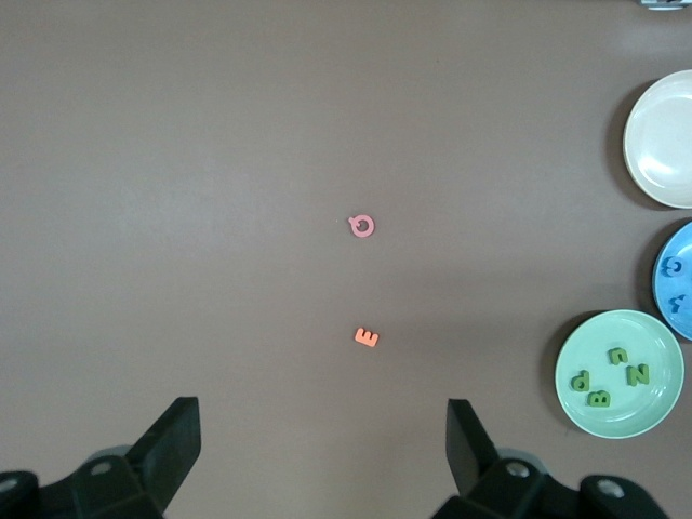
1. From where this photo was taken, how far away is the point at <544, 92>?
24.5 inches
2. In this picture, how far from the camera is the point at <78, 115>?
23.6 inches
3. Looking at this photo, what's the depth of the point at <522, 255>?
25.1 inches
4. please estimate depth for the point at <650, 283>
25.5 inches
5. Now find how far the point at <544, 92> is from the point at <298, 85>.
14.4 inches
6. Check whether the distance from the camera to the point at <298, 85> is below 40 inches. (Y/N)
Y
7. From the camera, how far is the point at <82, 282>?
24.3 inches
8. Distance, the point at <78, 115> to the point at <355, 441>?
25.0 inches
